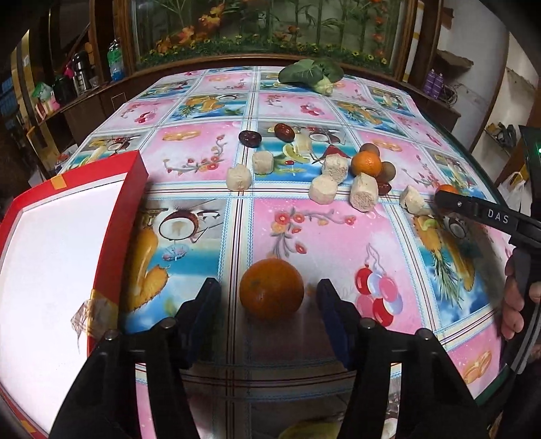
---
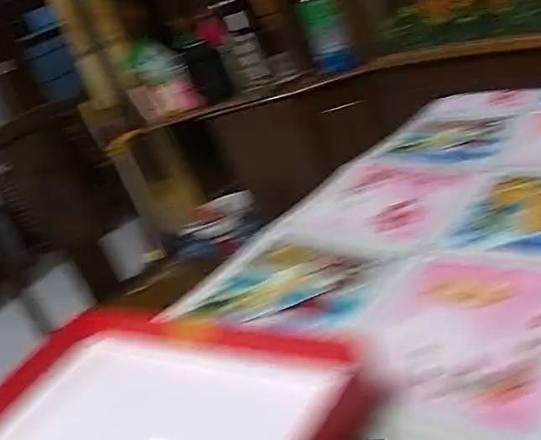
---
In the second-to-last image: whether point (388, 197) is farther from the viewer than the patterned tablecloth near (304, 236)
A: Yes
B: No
A: Yes
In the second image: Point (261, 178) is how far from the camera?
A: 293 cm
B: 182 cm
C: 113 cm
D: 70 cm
B: 182 cm
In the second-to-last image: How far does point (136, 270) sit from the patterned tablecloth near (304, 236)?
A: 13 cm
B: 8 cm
A: 13 cm
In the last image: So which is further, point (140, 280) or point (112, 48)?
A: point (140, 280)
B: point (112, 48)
B: point (112, 48)
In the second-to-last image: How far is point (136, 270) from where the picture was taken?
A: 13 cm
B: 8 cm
A: 13 cm
